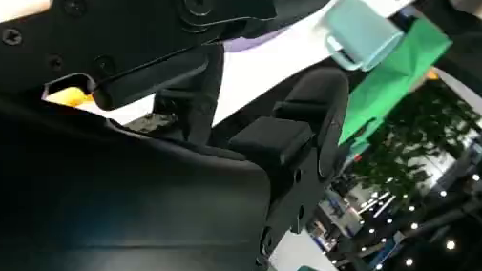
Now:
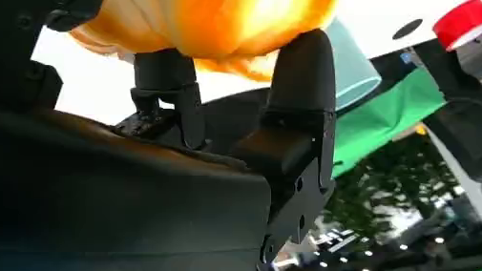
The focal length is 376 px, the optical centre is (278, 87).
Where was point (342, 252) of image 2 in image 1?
[389, 212]
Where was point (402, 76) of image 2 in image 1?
[408, 30]
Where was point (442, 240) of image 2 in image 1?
[478, 177]
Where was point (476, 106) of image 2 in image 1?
[478, 38]
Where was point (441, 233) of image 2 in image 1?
[475, 170]
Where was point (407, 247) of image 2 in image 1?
[446, 193]
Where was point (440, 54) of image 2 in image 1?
[436, 2]
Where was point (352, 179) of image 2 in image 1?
[378, 140]
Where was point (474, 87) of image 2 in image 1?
[472, 21]
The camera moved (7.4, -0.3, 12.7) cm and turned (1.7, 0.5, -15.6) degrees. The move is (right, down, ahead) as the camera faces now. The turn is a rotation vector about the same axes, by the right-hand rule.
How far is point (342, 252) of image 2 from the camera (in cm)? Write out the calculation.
In image 1: (389, 212)
Lens distortion: small
With the camera's turn undone = (389, 212) rotated by (-1.7, -0.5, 15.6) degrees = (347, 249)
Disparity in x = 347 - 342 = 5 px, too small to triangulate
Depth ≈ 404.8 cm
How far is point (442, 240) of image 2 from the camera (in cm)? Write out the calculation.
In image 1: (478, 177)
Lens distortion: small
With the camera's turn undone = (478, 177) rotated by (-1.7, -0.5, 15.6) degrees = (443, 239)
Disparity in x = 443 - 442 = 1 px, too small to triangulate
Depth ≈ 391.1 cm
